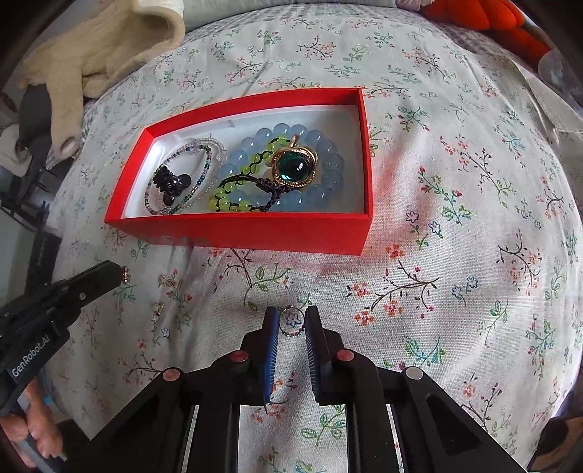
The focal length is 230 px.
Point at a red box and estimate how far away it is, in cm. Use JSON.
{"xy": [306, 232], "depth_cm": 10.6}
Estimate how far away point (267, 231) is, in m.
0.11
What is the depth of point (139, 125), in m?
0.25
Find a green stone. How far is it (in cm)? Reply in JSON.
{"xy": [294, 166], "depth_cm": 10.1}
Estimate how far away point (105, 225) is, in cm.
19.3
